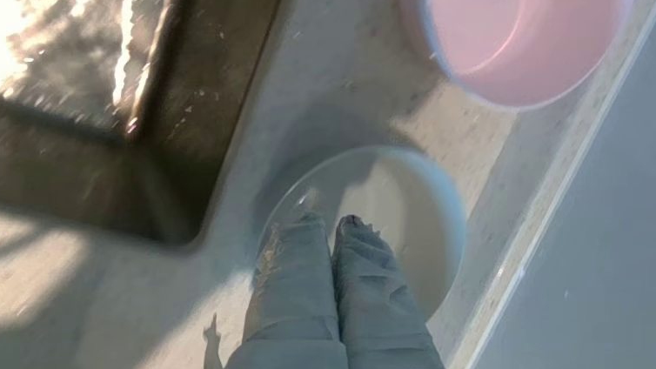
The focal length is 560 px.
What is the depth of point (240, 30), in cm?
31.1
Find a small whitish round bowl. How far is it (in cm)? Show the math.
Position in the image: (512, 15)
Endpoints: (408, 31), (618, 31)
Apparent size = 618 - 408 = 210 px
True size ≈ 10.8 cm
Distance = focal length × true size / apparent size = 560 × 10.8 / 210 = 28.8 cm
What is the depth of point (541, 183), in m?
0.33
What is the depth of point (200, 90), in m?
0.36
